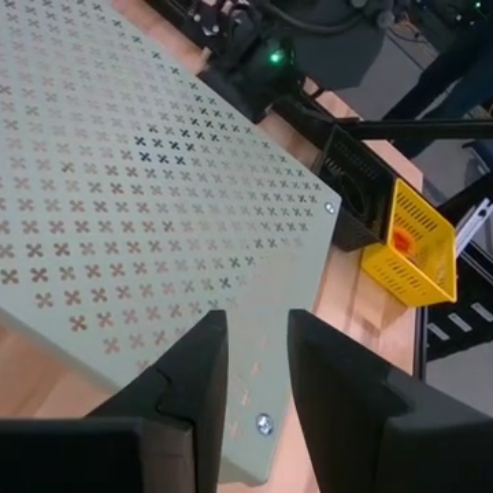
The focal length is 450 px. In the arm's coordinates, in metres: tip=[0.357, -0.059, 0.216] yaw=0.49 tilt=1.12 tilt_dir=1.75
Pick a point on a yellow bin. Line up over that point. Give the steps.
Yellow bin: at (389, 259)
Where the gripper would land: (123, 425)
Error right in the image ≈ 0.325 m
Error up in the image ≈ 0.262 m
Image right, in the arm's axes = (cos(yaw), sin(yaw)) = (cos(0.49), sin(0.49)) = (0.882, 0.471)
Image up, in the arm's axes = (-sin(yaw), cos(yaw)) = (-0.471, 0.882)
Move = error right * image right + error up * image up = 0.325 * (0.882, 0.471) + 0.262 * (-0.471, 0.882) = (0.163, 0.384) m
Goal = tip + move = (0.357, -0.059) + (0.163, 0.384) = (0.520, 0.325) m
Distance to move = sqrt(0.163^2 + 0.384^2) = 0.417 m
Lined up already (within 0.02 m)? 0.417 >= 0.02, so no
